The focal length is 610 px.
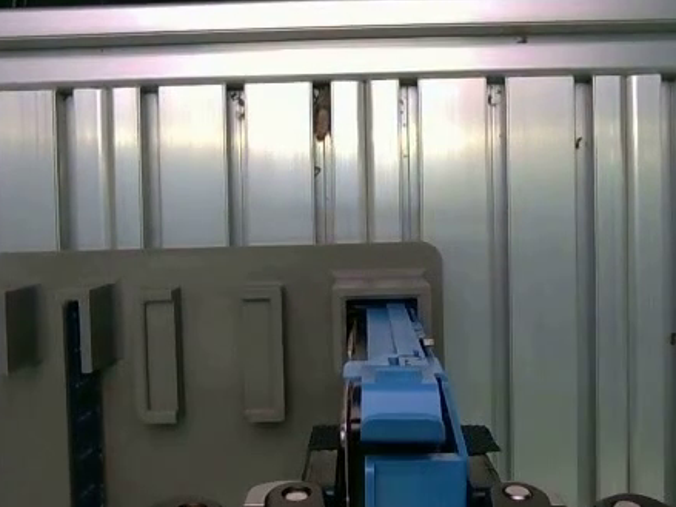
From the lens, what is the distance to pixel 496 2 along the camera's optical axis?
0.269m

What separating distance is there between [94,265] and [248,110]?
9.9cm

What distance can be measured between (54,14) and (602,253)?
0.278 metres

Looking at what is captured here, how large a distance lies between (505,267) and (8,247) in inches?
9.16

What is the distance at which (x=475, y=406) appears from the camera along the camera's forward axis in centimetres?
28.5

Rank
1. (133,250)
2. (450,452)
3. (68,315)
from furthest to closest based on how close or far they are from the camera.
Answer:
(133,250), (68,315), (450,452)

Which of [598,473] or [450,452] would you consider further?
[598,473]

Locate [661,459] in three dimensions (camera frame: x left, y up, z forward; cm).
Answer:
(-15.1, -9.6, 28.4)

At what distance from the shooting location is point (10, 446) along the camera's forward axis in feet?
0.957

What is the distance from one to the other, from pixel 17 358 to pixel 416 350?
18.6cm

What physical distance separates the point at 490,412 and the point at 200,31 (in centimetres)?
22.1

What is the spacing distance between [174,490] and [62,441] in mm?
57

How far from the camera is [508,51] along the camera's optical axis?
272mm

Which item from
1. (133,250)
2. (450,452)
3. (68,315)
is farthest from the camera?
(133,250)

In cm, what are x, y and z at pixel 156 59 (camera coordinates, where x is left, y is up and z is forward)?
(8.4, 9.0, 28.1)

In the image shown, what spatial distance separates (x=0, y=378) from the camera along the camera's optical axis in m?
0.289

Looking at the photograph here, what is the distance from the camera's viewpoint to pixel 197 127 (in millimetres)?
282

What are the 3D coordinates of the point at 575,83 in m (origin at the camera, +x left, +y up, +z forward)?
(-0.110, 0.079, 0.276)

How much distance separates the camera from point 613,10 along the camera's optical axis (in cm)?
26.6

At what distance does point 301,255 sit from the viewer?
0.904 feet

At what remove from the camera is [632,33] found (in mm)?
269

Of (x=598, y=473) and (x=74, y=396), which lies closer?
(x=74, y=396)

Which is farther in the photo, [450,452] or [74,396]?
[74,396]
